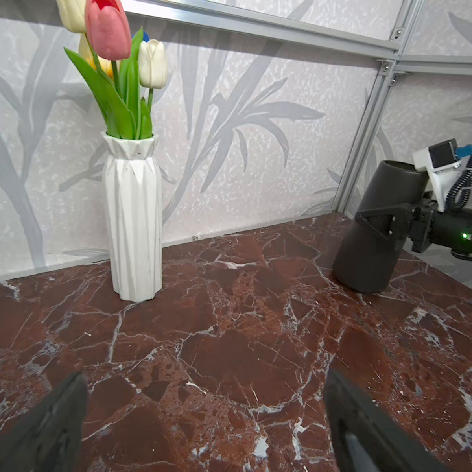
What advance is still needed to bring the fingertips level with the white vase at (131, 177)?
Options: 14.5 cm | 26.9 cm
26.9 cm

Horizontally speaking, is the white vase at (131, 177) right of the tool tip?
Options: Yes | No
No

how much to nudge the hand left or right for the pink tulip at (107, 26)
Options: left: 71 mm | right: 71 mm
left: 71 mm

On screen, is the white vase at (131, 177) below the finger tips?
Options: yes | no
no

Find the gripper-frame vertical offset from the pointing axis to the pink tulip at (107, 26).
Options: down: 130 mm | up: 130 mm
up: 130 mm

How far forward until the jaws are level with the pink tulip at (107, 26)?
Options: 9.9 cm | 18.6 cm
18.6 cm

